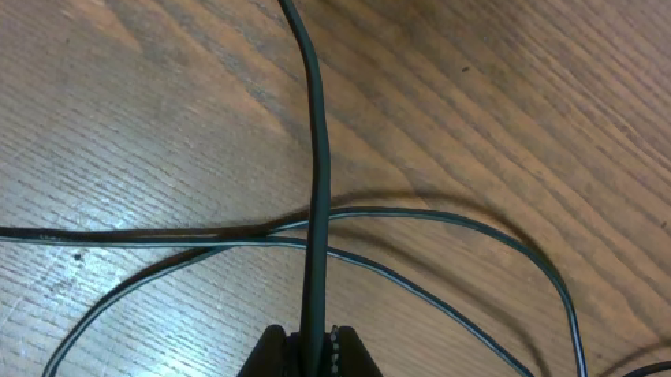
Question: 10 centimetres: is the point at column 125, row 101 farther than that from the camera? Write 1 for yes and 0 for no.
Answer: 1

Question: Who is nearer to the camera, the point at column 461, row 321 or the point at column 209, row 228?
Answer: the point at column 209, row 228

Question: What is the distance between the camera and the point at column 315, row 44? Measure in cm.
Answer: 19.8 centimetres

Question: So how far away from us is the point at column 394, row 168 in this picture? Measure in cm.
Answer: 21.5 centimetres

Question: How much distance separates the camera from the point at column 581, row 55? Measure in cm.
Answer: 22.5 centimetres

